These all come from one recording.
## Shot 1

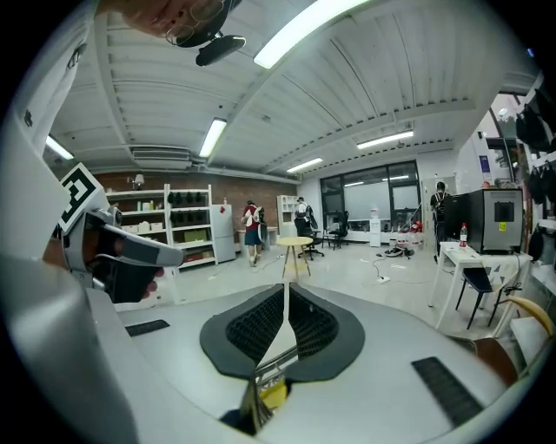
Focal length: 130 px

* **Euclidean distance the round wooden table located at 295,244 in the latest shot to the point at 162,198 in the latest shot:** 3.4 m
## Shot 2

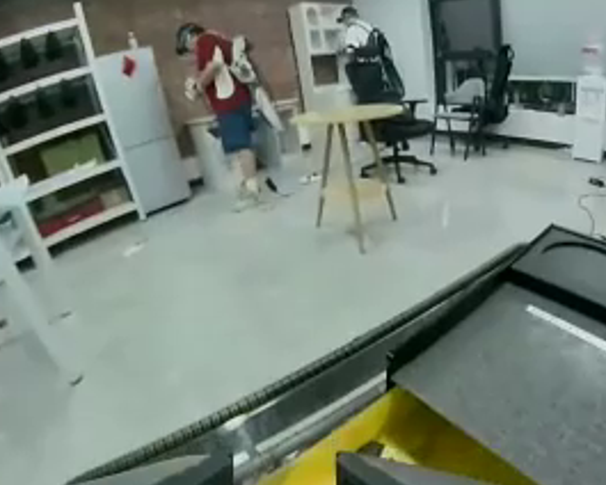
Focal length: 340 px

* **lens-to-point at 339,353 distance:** 0.3 m
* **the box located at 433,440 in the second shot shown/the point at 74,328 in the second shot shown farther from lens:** The point at 74,328 in the second shot shown
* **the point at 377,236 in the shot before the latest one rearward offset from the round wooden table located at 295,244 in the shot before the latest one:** 1.4 m
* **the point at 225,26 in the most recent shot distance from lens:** 3.7 m
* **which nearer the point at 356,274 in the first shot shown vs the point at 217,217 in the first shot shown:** The point at 356,274 in the first shot shown
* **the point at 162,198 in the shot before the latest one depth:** 2.6 m
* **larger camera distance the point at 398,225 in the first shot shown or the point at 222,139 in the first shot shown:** The point at 398,225 in the first shot shown
